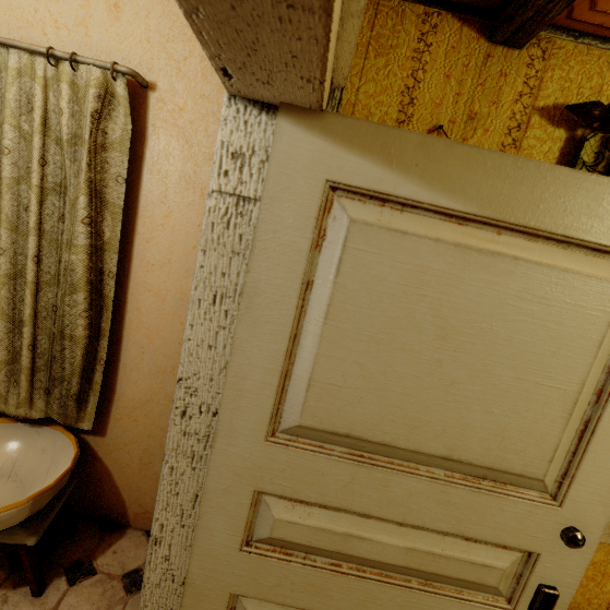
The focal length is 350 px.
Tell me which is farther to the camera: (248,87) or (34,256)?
(34,256)

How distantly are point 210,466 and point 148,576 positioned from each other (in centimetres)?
47

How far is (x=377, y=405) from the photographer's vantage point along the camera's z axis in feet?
3.02

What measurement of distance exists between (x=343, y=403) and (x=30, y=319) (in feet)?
5.32

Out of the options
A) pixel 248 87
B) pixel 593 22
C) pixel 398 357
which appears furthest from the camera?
pixel 593 22

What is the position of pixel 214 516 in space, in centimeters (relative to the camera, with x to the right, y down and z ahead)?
(-26, 61, 99)

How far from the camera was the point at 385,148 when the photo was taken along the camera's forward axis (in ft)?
2.62

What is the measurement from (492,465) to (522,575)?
0.39 metres

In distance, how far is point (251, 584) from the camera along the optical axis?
1.03 m

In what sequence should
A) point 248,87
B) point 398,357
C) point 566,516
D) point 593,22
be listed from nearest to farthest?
point 248,87
point 398,357
point 566,516
point 593,22

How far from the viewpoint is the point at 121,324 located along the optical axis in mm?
1777

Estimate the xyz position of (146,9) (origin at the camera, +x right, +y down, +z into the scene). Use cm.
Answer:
(-69, -128, 150)

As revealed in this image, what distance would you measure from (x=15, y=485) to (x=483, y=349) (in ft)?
7.13

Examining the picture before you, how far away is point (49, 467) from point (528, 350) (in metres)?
2.16

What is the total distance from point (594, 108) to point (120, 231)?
2.11m

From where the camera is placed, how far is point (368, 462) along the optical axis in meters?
0.96

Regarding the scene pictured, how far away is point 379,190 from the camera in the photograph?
2.68 feet

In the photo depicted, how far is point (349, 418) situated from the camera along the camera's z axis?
927mm

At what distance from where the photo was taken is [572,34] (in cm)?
151

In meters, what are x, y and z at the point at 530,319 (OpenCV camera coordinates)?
(0.55, 0.04, 0.87)

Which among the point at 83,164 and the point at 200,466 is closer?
the point at 200,466

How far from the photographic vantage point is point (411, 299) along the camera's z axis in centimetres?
86
